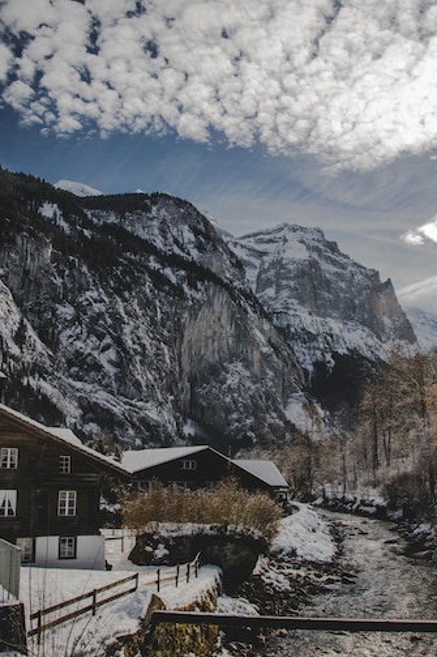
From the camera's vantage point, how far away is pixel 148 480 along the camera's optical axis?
185 feet

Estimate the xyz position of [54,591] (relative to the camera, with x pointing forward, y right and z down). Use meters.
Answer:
(18.23, -5.52, 8.83)

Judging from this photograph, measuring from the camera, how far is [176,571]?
2474cm

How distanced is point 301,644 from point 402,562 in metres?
17.2

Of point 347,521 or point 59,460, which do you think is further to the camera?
point 347,521

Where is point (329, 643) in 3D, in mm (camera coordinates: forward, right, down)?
(22177, 4599, 13049)

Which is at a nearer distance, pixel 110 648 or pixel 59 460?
pixel 110 648

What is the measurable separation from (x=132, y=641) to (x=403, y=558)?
94.4 feet

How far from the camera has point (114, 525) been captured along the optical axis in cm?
4871

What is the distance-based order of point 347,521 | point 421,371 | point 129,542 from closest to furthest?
1. point 129,542
2. point 421,371
3. point 347,521

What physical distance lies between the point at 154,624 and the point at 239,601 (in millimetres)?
11819

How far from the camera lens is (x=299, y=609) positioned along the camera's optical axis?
88.3 feet

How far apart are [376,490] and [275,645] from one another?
5998 cm

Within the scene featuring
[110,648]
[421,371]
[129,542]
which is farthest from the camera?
[421,371]

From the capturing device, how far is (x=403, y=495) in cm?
5819

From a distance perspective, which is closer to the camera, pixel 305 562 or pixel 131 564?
pixel 131 564

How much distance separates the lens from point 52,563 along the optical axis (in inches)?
1136

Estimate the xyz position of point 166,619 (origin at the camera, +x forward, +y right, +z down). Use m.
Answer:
(13.82, -1.33, 7.47)

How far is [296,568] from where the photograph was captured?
36.4 meters

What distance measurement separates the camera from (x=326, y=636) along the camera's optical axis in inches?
906

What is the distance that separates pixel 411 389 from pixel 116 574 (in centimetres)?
3650

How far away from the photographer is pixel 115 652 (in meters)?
13.8

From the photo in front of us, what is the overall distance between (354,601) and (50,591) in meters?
17.0
